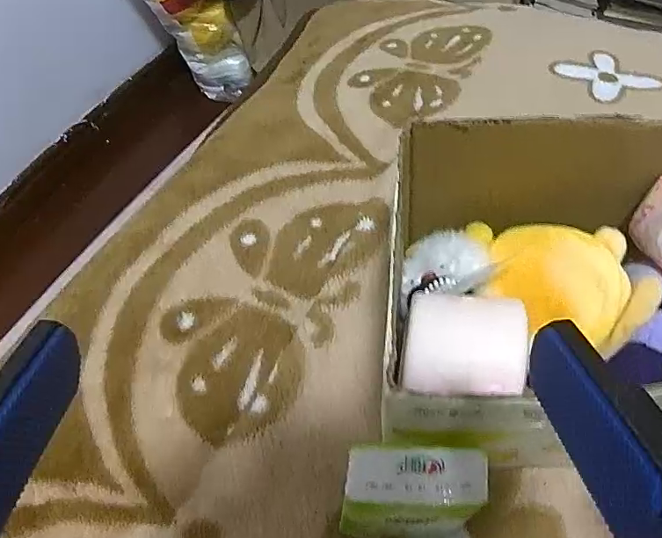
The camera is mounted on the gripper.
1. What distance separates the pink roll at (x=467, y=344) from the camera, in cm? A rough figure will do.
21 cm
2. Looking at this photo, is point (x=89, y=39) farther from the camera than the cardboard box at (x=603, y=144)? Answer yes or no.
yes
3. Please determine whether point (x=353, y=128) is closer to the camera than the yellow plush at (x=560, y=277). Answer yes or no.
no
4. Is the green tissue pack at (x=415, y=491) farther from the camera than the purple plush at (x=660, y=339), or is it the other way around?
the purple plush
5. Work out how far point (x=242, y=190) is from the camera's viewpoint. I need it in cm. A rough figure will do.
42 cm
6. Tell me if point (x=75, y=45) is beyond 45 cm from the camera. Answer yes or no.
yes
